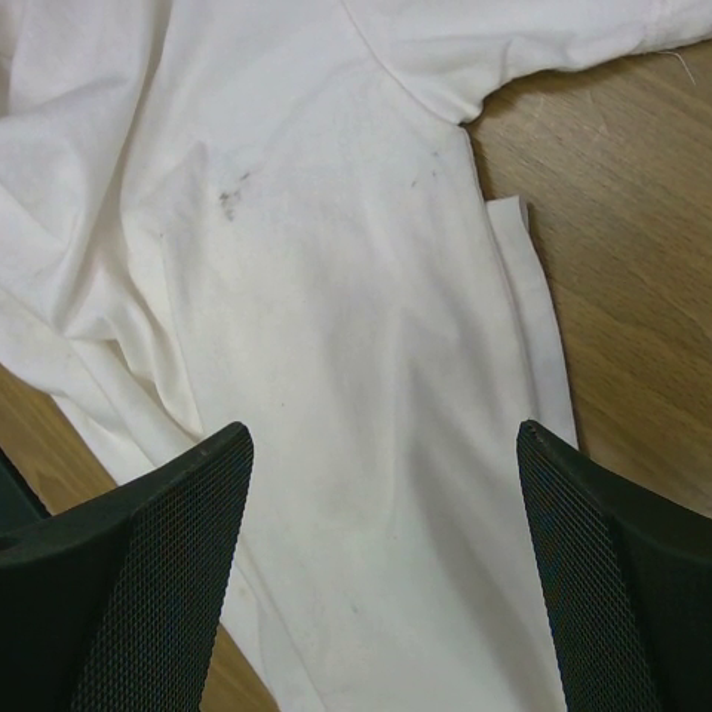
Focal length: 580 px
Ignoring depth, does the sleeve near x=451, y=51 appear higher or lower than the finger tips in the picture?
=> higher
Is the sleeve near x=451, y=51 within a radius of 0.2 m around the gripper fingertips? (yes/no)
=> yes
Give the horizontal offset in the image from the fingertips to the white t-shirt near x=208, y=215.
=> 77 mm to the left
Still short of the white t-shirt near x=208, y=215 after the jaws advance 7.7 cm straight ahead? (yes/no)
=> yes
